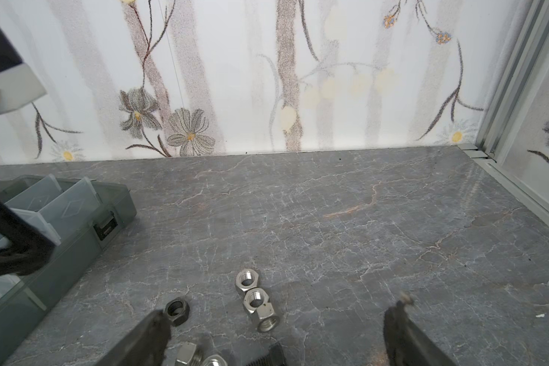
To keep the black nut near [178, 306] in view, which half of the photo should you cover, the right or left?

right

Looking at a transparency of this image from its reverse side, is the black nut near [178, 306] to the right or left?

right

